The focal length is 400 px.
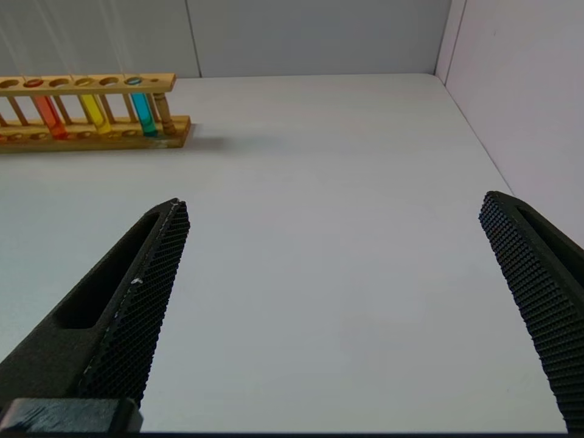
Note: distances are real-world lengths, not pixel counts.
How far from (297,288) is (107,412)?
0.285 m

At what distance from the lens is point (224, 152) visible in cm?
52.6

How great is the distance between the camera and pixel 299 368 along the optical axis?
0.265 meters

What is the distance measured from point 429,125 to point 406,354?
1.337 feet

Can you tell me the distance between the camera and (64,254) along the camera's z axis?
0.353 metres

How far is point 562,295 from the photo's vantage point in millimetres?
84

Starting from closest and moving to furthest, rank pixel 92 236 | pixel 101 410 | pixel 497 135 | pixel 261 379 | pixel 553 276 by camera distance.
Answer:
pixel 101 410 < pixel 553 276 < pixel 261 379 < pixel 92 236 < pixel 497 135

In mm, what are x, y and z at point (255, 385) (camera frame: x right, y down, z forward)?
(-23, 106, 251)

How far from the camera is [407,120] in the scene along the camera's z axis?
0.600 m

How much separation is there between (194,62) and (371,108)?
328mm

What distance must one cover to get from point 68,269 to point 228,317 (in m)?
0.146

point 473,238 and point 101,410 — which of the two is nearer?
point 101,410

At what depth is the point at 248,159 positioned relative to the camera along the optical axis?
51.2 centimetres

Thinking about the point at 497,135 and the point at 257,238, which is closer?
the point at 257,238

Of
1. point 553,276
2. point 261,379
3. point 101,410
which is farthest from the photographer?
point 261,379

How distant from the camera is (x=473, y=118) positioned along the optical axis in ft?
1.899

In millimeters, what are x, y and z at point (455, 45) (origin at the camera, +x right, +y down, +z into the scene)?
(272, -287, 648)

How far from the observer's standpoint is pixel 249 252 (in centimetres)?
36.9

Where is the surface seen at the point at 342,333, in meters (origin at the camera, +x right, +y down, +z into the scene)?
(0.038, 0.086, 0.296)

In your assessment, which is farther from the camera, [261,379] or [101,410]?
[261,379]

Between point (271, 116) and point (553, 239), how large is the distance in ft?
1.796

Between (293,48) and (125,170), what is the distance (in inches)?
15.17

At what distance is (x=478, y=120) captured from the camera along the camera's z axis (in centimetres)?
55.9
